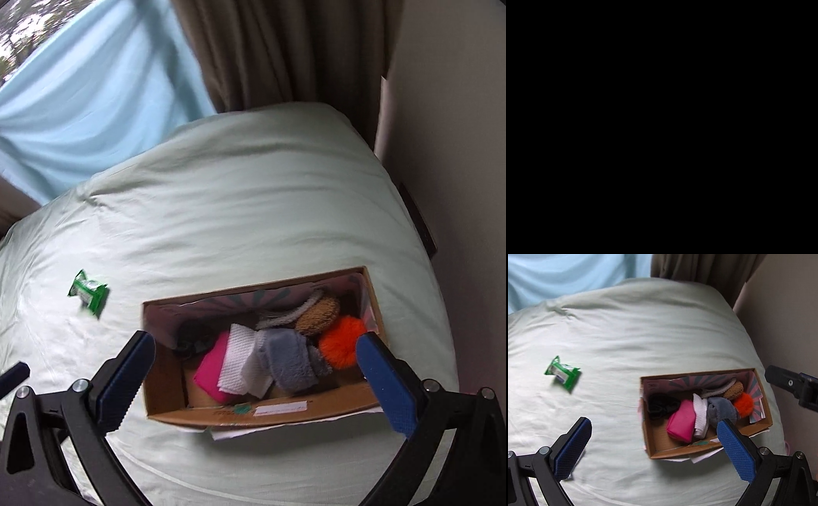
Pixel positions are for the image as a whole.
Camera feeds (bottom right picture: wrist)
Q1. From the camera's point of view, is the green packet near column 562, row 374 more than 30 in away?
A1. No.

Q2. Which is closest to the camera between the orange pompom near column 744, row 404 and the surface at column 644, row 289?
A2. The orange pompom near column 744, row 404.

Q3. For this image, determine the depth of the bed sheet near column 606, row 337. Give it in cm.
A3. 47.1 cm.

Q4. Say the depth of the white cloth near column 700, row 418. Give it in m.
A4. 0.327 m.

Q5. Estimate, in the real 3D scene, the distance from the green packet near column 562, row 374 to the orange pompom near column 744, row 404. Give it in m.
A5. 0.513 m.

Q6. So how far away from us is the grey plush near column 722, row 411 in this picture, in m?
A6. 0.330 m.

